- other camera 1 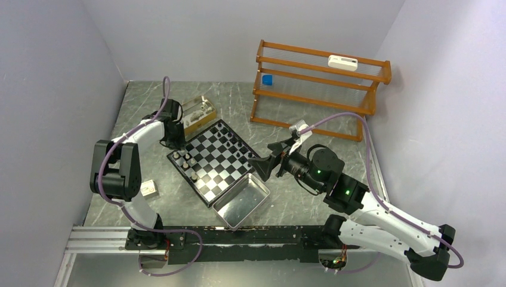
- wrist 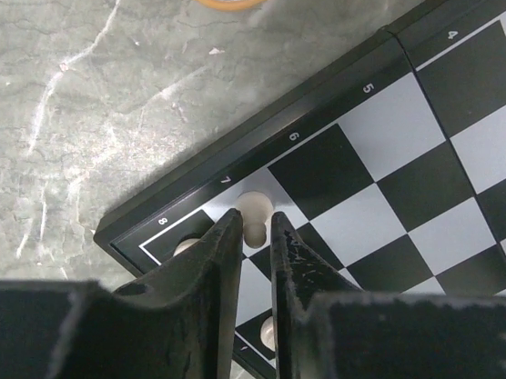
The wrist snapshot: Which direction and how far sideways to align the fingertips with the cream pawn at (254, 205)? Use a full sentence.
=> The left-right offset of the cream pawn at (254, 205) with respect to the end effector is 0.1 centimetres to the left.
